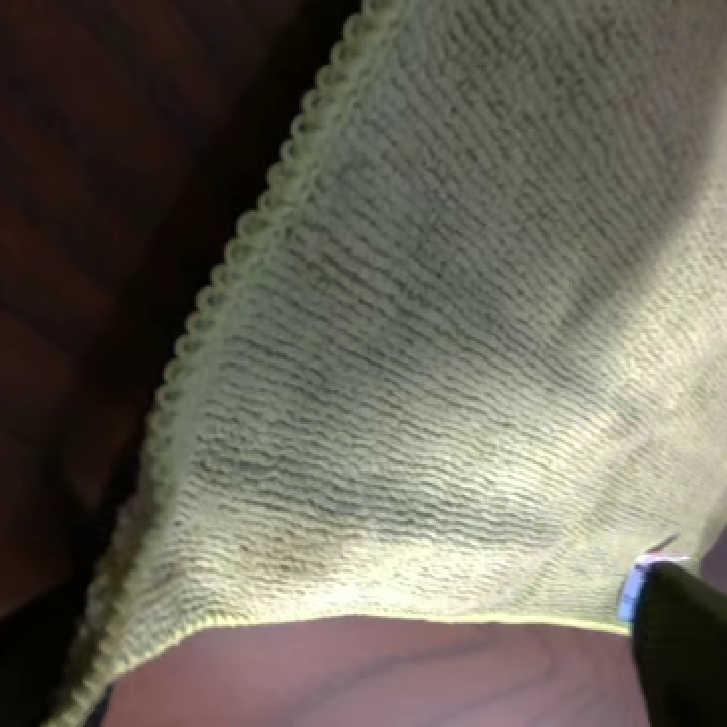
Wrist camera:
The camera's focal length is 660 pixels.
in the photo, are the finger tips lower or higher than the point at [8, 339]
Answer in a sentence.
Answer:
In the photo, the finger tips appear lower than the point at [8, 339].
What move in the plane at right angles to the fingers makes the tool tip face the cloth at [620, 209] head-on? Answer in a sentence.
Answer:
The alignment correction needed for the cloth at [620, 209] in the gripper's frame is 4.5 centimetres to the right and 4.7 centimetres up.
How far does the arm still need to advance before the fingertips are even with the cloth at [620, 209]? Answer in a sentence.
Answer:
To be level with the cloth at [620, 209], the gripper must still advance 4.3 centimetres.
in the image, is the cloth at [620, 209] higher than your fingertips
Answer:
Yes.
